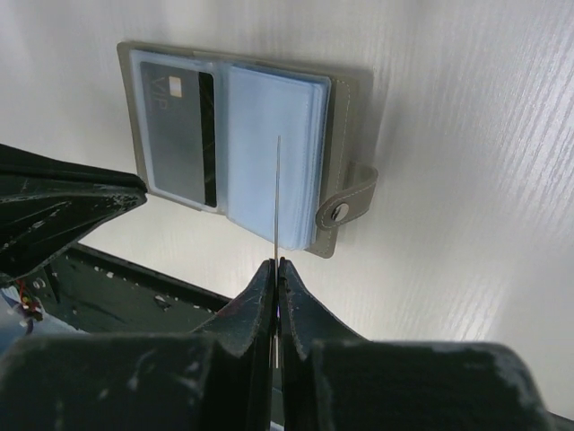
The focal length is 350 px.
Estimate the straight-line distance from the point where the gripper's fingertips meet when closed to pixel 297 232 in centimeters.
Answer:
6.4

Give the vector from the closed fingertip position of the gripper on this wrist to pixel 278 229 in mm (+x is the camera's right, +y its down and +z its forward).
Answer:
(-1, -13, 68)

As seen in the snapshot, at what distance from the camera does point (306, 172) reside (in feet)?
0.623

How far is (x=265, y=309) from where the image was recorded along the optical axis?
9.2 cm

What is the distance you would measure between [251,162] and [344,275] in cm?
9.5

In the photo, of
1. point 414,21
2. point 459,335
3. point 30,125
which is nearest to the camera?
point 414,21

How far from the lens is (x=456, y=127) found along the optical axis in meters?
0.163

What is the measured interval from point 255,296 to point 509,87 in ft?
0.455

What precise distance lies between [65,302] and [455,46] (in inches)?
18.18

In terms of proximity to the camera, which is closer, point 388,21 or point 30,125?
point 388,21

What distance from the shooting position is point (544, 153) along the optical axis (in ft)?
0.504

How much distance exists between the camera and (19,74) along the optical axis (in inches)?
10.80

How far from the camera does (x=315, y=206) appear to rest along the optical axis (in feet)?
0.659

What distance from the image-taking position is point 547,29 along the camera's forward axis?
13.5cm

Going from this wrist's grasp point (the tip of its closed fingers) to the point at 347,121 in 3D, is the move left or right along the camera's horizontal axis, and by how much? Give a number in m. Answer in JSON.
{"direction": "right", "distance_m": 0.033}

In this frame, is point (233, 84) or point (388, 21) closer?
point (388, 21)

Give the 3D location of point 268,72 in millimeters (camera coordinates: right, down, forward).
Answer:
(-9, -74, 178)

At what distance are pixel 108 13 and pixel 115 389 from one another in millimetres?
250

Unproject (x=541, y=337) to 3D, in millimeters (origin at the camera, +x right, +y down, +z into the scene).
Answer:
(142, 66, 194)

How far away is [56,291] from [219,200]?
0.306 m

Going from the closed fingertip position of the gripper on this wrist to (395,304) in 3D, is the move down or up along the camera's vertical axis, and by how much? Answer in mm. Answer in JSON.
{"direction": "down", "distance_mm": 35}

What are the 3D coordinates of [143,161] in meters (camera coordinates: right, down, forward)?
(-0.105, -0.042, 0.256)

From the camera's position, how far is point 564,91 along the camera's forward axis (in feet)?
0.462

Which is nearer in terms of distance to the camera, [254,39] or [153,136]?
[254,39]

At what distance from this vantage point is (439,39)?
5.93 inches

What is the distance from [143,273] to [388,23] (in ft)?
0.960

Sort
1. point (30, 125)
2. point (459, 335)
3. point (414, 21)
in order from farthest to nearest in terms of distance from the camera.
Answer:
point (30, 125)
point (459, 335)
point (414, 21)
